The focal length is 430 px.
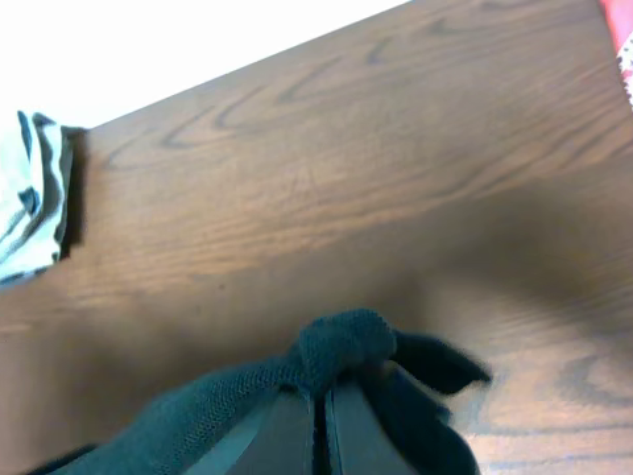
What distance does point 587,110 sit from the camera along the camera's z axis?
46.4 cm

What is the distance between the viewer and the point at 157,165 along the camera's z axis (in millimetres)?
642

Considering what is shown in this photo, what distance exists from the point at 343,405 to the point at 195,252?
505 millimetres

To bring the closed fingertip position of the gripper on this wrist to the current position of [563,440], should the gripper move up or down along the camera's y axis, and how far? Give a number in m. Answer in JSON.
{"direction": "down", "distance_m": 0.132}

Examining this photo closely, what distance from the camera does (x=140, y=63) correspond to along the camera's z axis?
2.128ft

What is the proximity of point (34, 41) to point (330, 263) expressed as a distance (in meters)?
0.52

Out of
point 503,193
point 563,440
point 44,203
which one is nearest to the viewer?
point 563,440

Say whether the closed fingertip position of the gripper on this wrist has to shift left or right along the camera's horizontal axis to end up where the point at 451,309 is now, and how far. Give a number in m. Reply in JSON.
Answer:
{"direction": "right", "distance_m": 0.133}

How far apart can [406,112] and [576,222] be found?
9.26 inches

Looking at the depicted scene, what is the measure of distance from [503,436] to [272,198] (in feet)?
1.18

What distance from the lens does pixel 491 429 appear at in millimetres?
369

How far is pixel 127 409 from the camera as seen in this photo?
48.5 cm

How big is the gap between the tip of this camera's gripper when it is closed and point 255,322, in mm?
398

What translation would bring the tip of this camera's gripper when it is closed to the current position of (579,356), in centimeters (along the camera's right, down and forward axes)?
(22.9, 7.0, 27.5)

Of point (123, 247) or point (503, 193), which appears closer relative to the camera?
point (503, 193)

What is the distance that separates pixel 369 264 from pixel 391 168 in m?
0.12

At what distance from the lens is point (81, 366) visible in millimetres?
532

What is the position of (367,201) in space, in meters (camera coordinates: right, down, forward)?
(0.060, -0.043, 0.503)

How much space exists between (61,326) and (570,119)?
0.68m

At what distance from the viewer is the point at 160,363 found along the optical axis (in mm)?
498

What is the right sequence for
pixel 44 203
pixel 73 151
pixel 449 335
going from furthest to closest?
pixel 73 151
pixel 44 203
pixel 449 335

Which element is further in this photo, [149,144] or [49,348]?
[149,144]

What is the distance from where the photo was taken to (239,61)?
2.200 feet

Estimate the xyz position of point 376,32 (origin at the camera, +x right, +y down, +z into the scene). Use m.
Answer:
(0.087, -0.297, 0.617)

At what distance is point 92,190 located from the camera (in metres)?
0.66

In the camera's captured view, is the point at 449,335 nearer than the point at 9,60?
Yes

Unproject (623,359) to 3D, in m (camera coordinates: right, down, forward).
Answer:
(0.260, 0.103, 0.359)
